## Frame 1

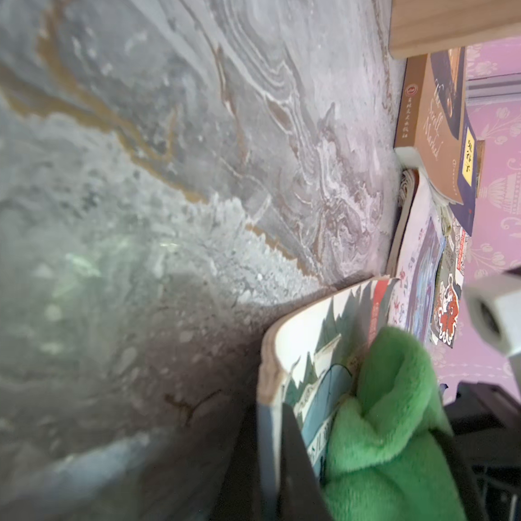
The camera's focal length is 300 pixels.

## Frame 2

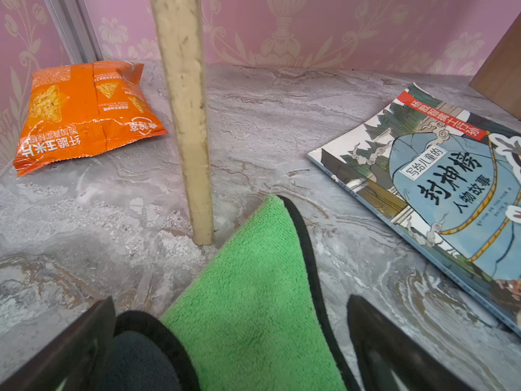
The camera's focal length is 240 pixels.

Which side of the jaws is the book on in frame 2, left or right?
right
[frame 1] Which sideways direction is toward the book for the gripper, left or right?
right
